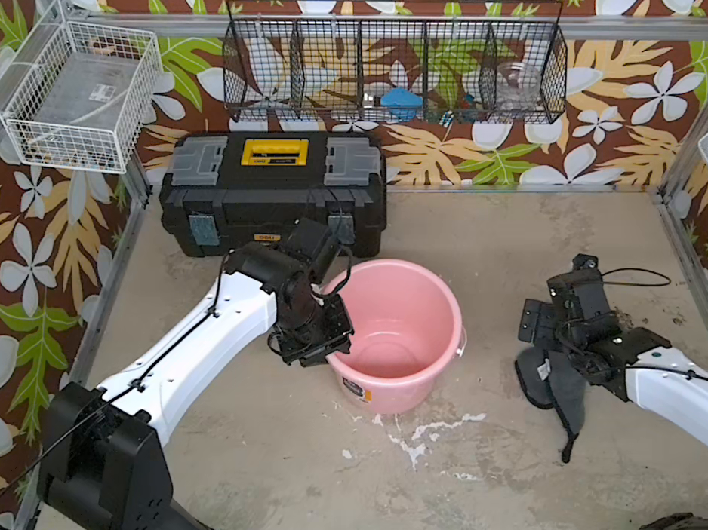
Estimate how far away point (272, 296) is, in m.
0.564
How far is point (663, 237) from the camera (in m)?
1.168
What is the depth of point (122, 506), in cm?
42.7
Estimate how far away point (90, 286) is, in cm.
107.6
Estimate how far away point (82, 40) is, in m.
0.940
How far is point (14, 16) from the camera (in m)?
0.842
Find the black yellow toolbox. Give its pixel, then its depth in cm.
(229, 194), 98.3 cm
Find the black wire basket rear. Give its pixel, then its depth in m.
(362, 57), 0.990 m
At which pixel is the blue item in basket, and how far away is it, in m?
(403, 103), 0.962 m
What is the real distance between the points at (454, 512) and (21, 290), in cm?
74.0
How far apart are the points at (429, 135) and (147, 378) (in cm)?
84.1
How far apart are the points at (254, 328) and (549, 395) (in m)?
0.557
